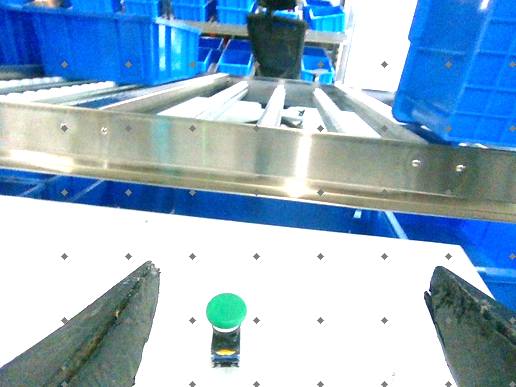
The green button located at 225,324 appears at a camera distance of 284 mm.
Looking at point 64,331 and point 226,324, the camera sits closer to point 64,331.
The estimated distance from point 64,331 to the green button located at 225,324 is 229 mm.
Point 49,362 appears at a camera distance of 61 mm.
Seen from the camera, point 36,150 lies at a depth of 430 mm.
